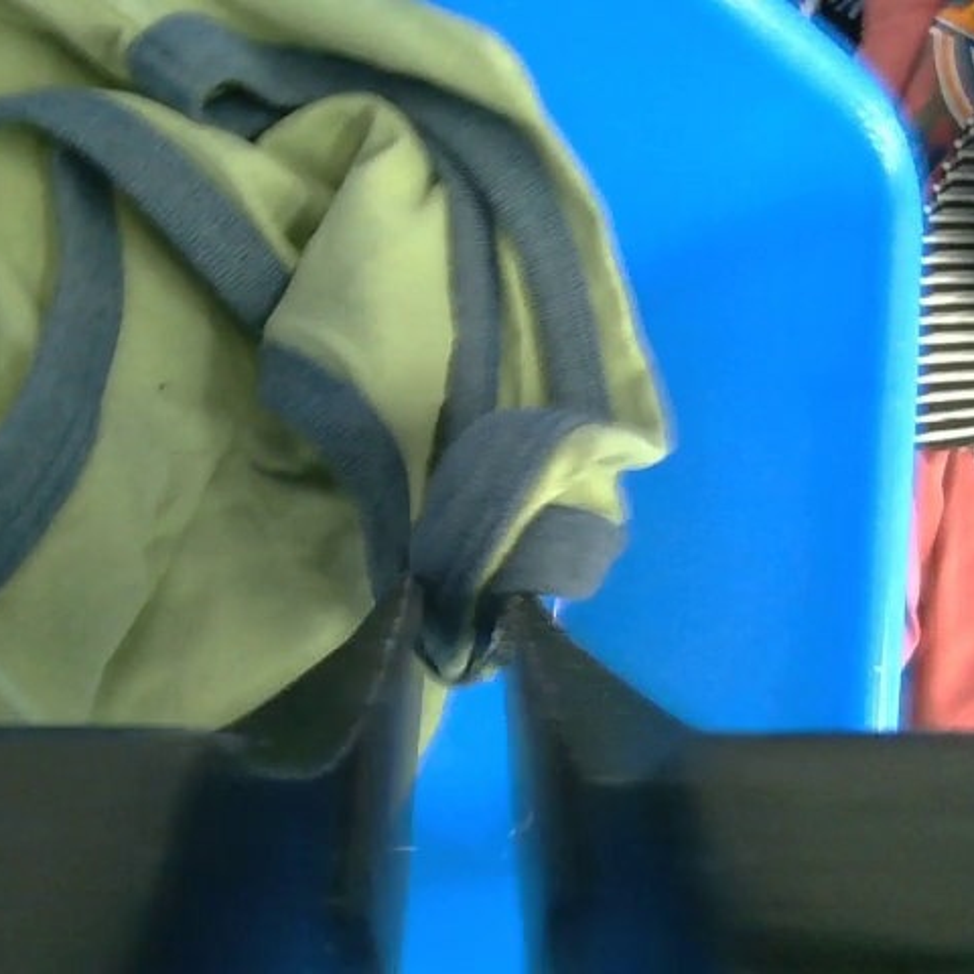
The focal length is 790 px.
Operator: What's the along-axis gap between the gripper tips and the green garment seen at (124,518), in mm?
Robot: About 17 mm along the axis.
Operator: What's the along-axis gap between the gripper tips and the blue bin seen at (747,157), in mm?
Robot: About 183 mm along the axis.
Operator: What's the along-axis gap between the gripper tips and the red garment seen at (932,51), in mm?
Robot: About 329 mm along the axis.
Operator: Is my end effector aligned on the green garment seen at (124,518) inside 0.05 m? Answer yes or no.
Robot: no
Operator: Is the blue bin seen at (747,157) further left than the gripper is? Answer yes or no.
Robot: no
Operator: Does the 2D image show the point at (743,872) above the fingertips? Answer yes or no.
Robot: No.
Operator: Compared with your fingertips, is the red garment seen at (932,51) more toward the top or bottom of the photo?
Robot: The red garment seen at (932,51) is nearer the top of the photo than the fingertips.
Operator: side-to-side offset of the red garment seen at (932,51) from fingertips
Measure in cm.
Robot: Looks like 22.0 cm to the right.
